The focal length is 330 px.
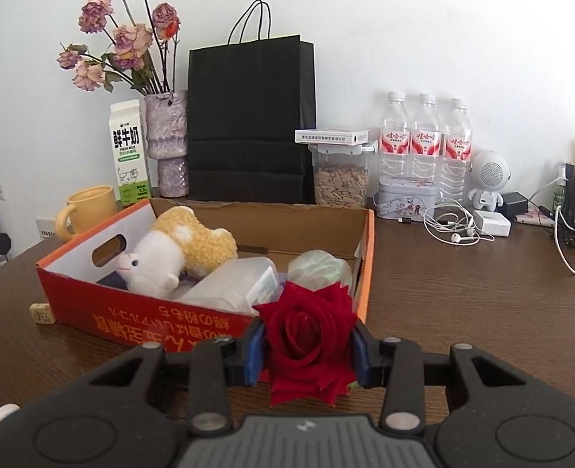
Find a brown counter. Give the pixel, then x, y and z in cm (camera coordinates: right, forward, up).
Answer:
(462, 290), at (20.6, 34.7, -6.6)

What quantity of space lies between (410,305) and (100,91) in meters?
0.98

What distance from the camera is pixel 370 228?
336mm

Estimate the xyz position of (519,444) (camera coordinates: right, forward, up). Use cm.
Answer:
(4.1, 3.8, -3.7)

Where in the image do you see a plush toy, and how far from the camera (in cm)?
(174, 251), 31.6 cm

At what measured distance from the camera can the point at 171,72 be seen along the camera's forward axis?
0.69 m

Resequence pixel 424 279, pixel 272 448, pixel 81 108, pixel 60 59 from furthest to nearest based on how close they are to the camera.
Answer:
pixel 81 108 > pixel 60 59 > pixel 424 279 > pixel 272 448

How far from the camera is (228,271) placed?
307mm

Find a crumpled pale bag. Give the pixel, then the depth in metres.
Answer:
(320,271), 0.286 metres

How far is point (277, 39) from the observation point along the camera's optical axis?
20.78 inches

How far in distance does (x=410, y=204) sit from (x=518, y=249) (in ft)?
0.68

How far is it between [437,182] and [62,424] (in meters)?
0.66

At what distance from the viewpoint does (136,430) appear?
4.9 cm

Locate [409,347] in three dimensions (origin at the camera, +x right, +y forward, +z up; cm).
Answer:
(3.6, 9.0, -3.4)

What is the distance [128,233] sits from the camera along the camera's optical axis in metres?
0.42

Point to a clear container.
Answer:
(236,284)

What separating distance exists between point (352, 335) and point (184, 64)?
0.79 metres

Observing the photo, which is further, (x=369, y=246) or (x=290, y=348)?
(x=369, y=246)

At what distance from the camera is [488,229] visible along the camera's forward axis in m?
0.48

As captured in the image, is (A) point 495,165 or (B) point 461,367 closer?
(B) point 461,367

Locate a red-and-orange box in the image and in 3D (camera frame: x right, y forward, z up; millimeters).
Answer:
(174,324), at (-86, 233, -67)

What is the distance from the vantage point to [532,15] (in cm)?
42.4

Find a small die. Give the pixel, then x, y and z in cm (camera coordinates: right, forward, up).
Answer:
(42, 313), at (-28.2, 29.2, -8.7)
